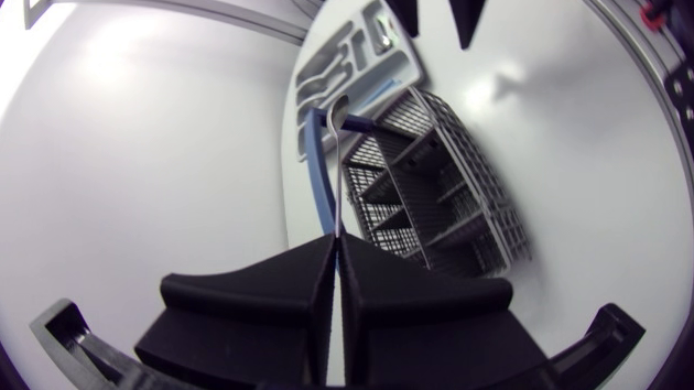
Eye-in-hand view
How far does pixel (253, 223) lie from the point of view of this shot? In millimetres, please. 714
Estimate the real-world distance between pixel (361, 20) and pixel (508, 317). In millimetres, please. 581
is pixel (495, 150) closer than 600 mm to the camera yep
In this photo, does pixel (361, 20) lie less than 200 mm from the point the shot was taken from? nope
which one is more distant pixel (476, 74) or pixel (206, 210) pixel (206, 210)
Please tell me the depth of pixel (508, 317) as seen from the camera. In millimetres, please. 41
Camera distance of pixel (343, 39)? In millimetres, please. 541
